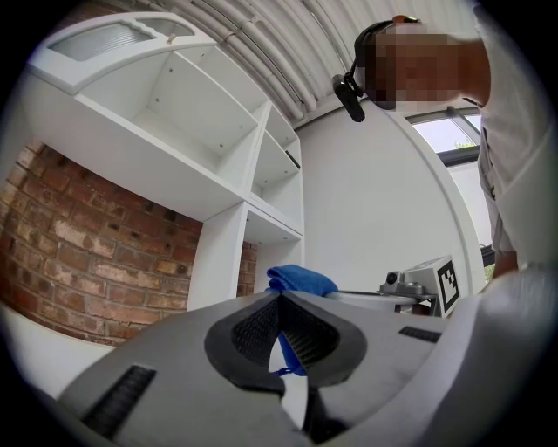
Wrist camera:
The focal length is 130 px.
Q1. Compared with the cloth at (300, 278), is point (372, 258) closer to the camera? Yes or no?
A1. no

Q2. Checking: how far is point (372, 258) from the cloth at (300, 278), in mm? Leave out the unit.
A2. 666

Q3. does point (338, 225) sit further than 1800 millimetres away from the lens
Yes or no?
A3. no

